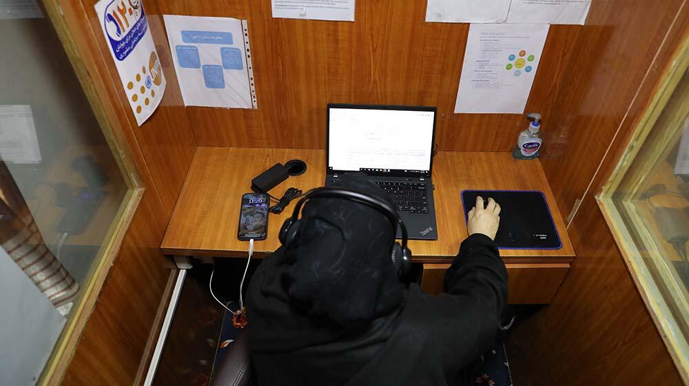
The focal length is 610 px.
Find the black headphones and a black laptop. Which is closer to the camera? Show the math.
Black headphones: at (362, 198), depth ≈ 103.5 cm
Black laptop: at (388, 156), depth ≈ 165.3 cm
Comparison: 103.5 < 165.3
Closer to the camera: black headphones
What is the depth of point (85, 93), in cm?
119.4
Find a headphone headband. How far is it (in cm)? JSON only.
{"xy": [355, 198], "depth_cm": 103.7}
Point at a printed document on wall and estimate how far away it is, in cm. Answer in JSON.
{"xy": [211, 61], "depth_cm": 157.9}
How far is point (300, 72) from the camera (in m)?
1.596
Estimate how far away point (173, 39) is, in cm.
154.0
